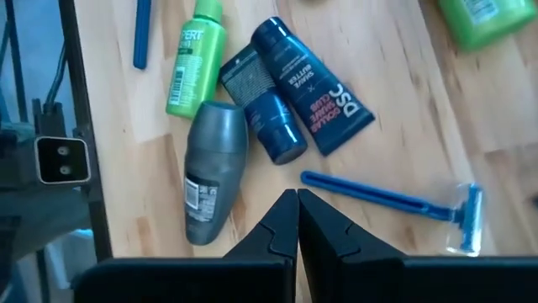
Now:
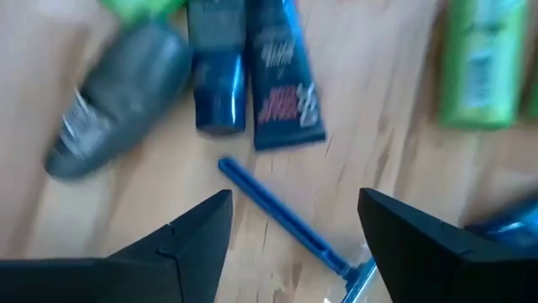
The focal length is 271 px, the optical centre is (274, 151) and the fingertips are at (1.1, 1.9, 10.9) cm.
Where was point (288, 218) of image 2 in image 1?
[379, 195]
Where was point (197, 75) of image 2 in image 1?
[254, 124]
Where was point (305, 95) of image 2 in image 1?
[338, 93]
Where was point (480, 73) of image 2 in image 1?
out of view
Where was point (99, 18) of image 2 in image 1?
[173, 125]
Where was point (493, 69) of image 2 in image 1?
out of view
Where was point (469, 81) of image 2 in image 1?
[469, 2]
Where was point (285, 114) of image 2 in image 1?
[331, 116]
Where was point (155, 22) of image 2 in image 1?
[209, 105]
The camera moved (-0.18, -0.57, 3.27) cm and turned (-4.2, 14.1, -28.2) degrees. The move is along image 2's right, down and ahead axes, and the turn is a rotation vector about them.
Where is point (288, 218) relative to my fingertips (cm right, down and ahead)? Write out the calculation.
In image 1: (379, 195)
Lens distortion: small
Corrected for the turn = (379, 195) rotated by (4.2, -14.1, 28.2) degrees = (283, 200)
Disparity in y = 200 - 218 = -18 px
Pixels from centre = 200 - 151 = 49 px
Depth = (focal length · move down - pixels from centre · move ahead) / disparity = (271 · (-0.57) - 49 · 3.27) / (-18) = (-154.47 - 160.23) / (-18) = -314.7 / (-18) = 17.5 cm
Right of the camera = (x - centre x) · depth / focal length = (288 - 274) · 17.5 / 271 = 0.9 cm
Down from the camera = (y - centre y) · depth / focal length = (218 - 151) · 17.5 / 271 = 4.3 cm
From the fingertips = (right, down, depth) - fingertips = (0.9, 4.3, 17.5) - (1.1, 1.9, 10.9) = (-0.2, 2.4, 6.6) cm
Would closing now pinch that exact spot? no
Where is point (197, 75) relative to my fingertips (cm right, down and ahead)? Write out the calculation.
In image 1: (254, 124)
Lens distortion: small
Corrected for the turn = (254, 124) rotated by (4.2, -14.1, 28.2) degrees = (208, 80)
Disparity in x = 208 - 197 = 11 px
Pixels from centre = 208 - 274 = -66 px
Depth = (focal length · move right - pixels from centre · move ahead) / disparity = (271 · (-0.18) - (-66) · 3.27) / 11 = (-48.78 - (-215.82)) / 11 = 167.04 / 11 = 15.2 cm
Right of the camera = (x - centre x) · depth / focal length = (197 - 274) · 15.2 / 271 = -4.3 cm
Down from the camera = (y - centre y) · depth / focal length = (75 - 151) · 15.2 / 271 = -4.3 cm
From the fingertips = (right, down, depth) - fingertips = (-4.3, -4.3, 15.2) - (1.1, 1.9, 10.9) = (-5.4, -6.2, 4.3) cm
Would closing now pinch that exact spot? no
